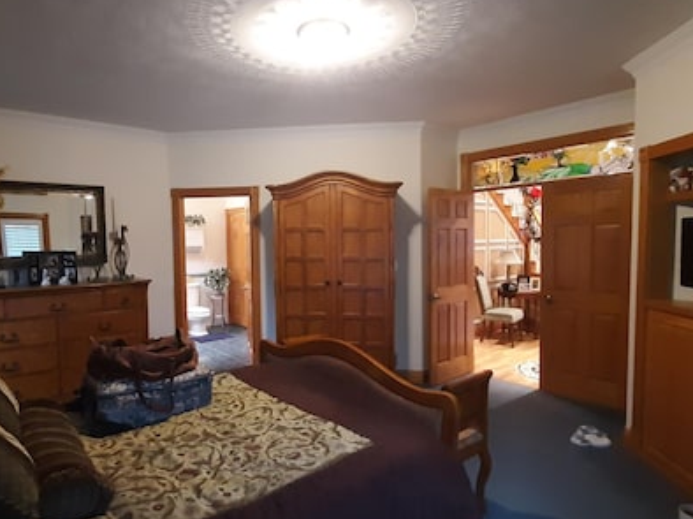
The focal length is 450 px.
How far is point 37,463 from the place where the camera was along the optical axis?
4.15ft

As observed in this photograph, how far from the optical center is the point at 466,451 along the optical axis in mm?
2091

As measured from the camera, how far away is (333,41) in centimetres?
240

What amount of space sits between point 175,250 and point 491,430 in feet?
11.0

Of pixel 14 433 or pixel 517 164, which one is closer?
pixel 14 433

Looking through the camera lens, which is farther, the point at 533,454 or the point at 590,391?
the point at 590,391

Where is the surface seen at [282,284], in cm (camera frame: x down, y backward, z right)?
(23, -412, -62)

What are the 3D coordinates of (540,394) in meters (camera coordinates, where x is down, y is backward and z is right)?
(1.23, -4.30, 1.72)

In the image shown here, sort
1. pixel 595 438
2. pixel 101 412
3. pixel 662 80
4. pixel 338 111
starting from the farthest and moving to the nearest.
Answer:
pixel 338 111, pixel 595 438, pixel 662 80, pixel 101 412

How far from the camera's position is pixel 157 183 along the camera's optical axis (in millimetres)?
4427

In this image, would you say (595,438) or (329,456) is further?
(595,438)

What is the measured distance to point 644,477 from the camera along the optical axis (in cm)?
285

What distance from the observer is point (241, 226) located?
23.9 feet

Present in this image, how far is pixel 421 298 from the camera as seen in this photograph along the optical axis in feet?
14.8

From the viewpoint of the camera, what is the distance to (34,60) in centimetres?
249

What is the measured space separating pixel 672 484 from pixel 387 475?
6.87 ft

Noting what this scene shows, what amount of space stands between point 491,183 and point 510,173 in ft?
0.71

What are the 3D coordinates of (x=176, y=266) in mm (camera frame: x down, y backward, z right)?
(75, -4559, -1805)

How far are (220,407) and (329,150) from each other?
10.1 ft

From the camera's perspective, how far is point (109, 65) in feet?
8.67

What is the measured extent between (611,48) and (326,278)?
8.47ft

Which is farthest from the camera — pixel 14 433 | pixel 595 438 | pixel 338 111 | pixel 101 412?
pixel 338 111

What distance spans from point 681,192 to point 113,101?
3.81 meters
